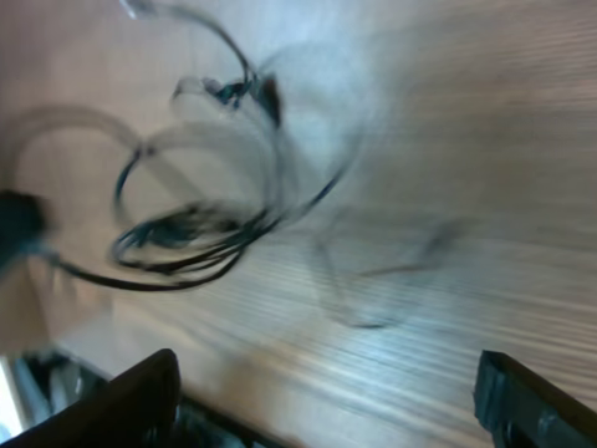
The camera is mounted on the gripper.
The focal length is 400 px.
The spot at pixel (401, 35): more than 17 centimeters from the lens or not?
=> Yes.
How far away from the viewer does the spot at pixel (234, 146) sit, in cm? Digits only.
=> 38.9
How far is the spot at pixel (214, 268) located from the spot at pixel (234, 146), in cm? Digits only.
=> 14.5
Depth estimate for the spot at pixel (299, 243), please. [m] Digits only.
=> 0.367
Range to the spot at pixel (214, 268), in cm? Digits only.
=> 45.9
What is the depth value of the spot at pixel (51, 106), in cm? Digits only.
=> 61.1
